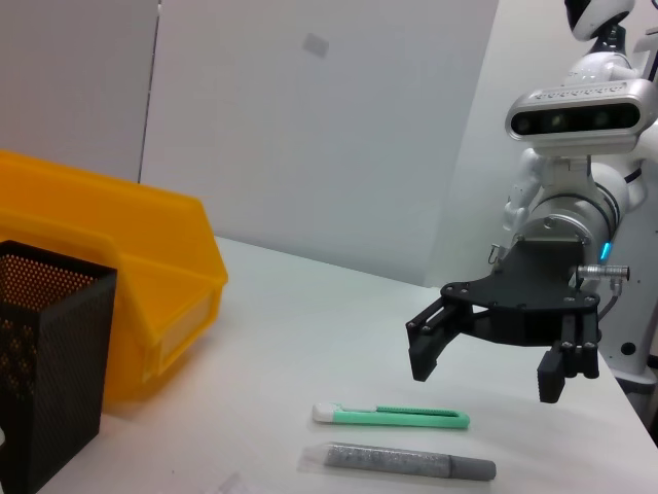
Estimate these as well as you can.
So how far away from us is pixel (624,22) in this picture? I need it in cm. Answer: Maybe 241.5 cm.
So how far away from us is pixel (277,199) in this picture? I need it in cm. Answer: Maybe 83.2 cm.
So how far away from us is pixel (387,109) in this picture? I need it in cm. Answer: Maybe 78.7 cm.
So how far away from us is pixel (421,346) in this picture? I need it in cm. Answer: Maybe 41.5 cm.
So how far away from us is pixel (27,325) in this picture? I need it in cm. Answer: Maybe 29.9 cm.
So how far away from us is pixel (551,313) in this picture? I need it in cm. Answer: Maybe 39.2 cm.
